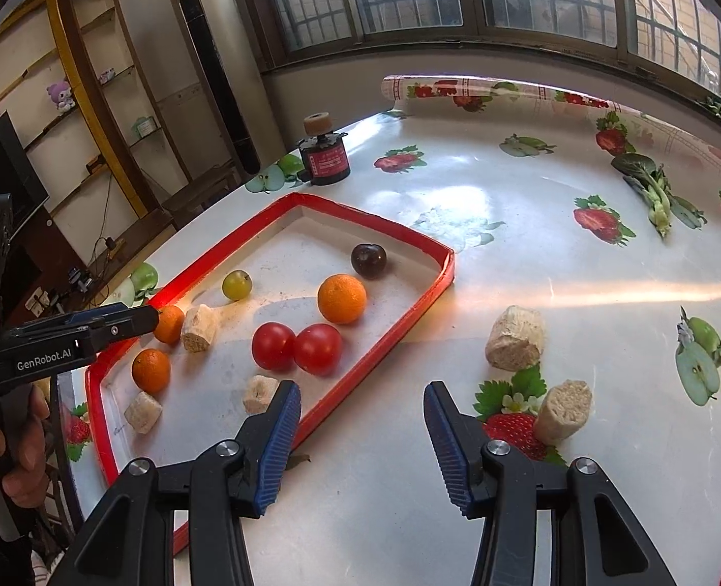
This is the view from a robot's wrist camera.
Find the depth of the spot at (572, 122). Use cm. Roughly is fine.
It's 38 cm away.

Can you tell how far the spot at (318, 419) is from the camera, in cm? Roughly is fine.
Estimated at 16 cm.

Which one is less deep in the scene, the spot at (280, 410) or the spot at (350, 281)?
I'd say the spot at (280, 410).

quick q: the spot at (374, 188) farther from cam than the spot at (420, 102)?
No.

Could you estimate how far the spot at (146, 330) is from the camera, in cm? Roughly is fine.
Roughly 17 cm from the viewpoint.

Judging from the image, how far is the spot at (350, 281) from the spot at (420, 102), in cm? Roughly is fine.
My estimate is 47 cm.

